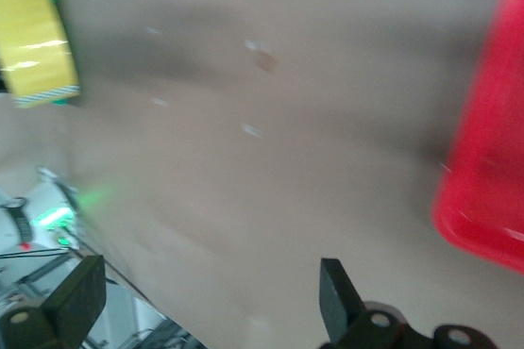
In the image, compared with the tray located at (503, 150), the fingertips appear lower.
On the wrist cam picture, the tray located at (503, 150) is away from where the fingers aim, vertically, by 0.017 m up.
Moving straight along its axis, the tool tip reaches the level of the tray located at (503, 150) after 0.211 m.
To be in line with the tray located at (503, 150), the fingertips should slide 0.285 m to the right.
